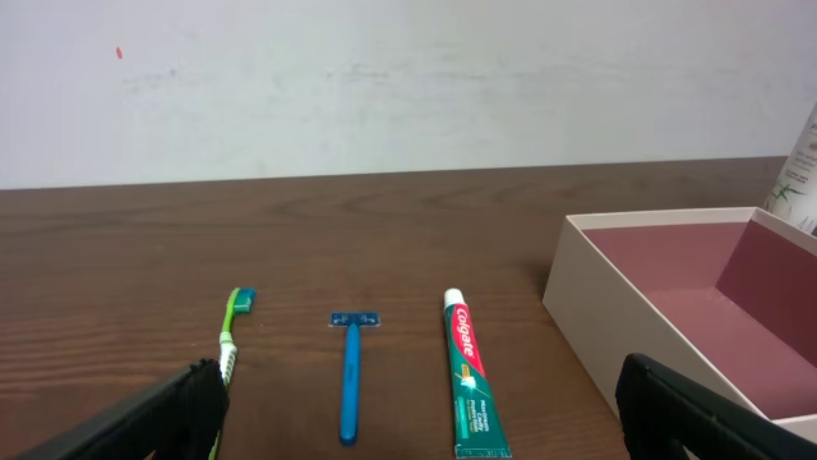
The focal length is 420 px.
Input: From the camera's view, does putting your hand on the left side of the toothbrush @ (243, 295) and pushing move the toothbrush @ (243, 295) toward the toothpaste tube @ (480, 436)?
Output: yes
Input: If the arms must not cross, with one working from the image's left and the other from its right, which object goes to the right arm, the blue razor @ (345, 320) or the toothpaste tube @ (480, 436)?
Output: the toothpaste tube
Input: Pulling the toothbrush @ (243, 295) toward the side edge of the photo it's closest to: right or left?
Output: left
